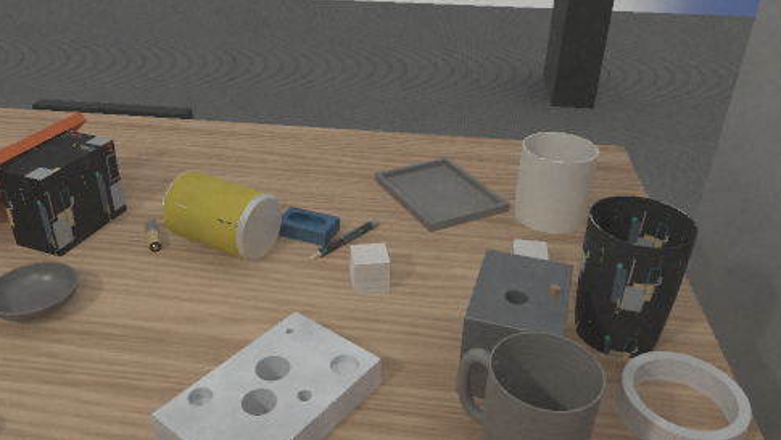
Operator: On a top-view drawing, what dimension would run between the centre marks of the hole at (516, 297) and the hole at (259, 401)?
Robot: 21 cm.
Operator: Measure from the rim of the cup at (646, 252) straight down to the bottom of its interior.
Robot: 12 cm.
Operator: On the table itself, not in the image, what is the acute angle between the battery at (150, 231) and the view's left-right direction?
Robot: 67 degrees.
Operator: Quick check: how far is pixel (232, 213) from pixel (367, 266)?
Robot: 15 cm.
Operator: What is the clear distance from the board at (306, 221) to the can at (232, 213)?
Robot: 1 cm.
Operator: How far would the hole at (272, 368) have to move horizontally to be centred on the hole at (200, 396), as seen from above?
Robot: 6 cm.
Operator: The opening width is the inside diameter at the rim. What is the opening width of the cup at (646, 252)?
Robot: 8 cm.
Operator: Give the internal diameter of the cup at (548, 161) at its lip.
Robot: 8 cm.
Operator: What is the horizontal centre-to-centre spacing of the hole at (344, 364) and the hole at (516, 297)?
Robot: 14 cm.
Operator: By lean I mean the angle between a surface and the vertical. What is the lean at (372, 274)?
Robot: 0 degrees.
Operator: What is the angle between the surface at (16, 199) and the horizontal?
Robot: 90 degrees.
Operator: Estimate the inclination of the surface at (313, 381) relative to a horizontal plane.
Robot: 0 degrees.
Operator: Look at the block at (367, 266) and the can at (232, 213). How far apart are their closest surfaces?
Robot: 9 cm.
